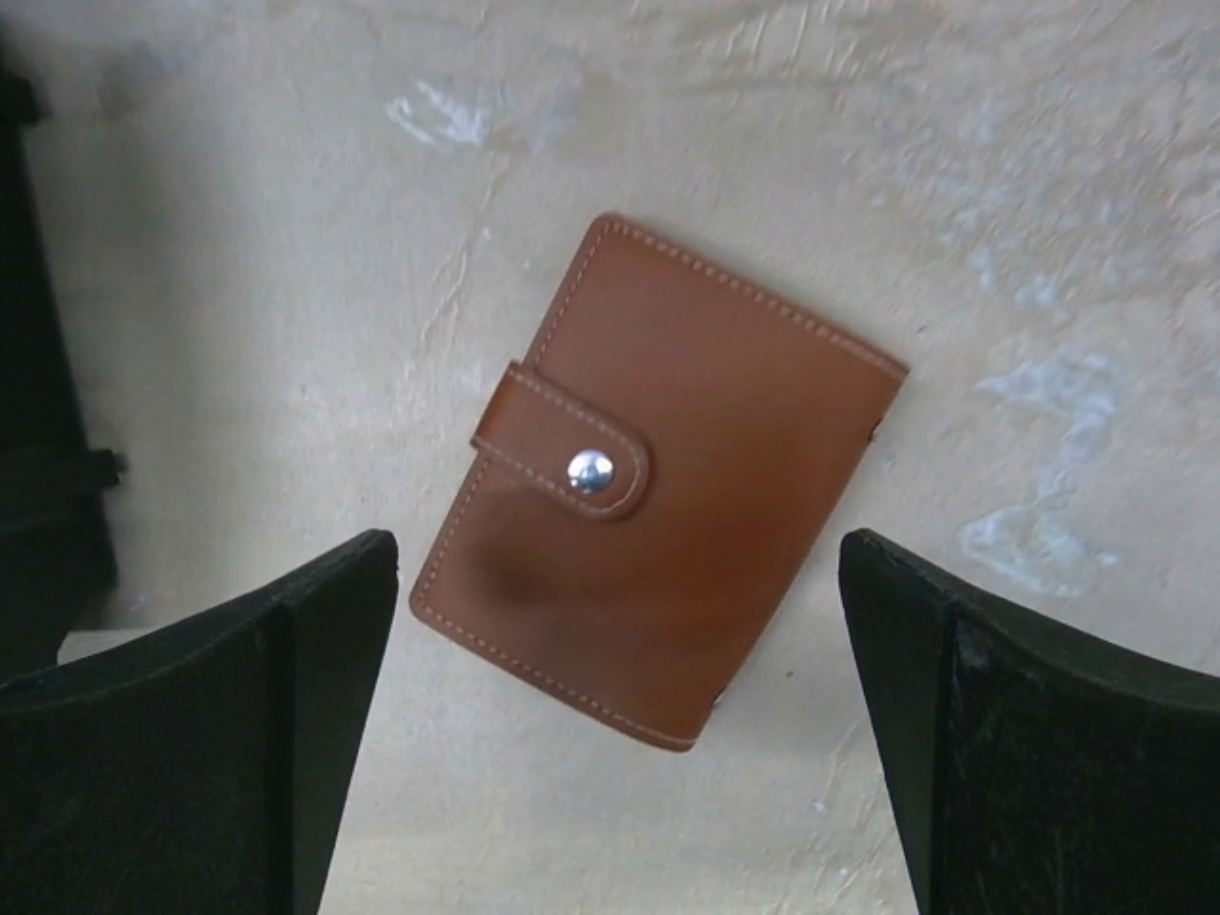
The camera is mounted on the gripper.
gripper opening for the leather at (734, 408) ... 81 mm
the leather at (734, 408) depth ... 169 mm
